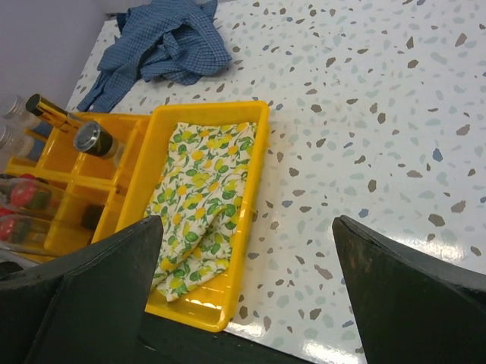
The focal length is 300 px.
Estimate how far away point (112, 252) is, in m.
0.099
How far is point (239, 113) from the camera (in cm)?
54.3
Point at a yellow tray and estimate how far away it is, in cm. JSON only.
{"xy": [124, 189], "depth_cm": 56.1}
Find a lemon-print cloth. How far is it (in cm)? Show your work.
Location: (196, 199)
Opposite edges: (174, 298), (210, 127)
Size in the image = sqrt((210 - 174)**2 + (298 - 127)**2) = 175 px
True size ~ 32.4 cm
Depth = focal length * true size / size in the image = 300 * 32.4 / 175 = 55.5 cm
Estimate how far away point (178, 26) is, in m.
0.667
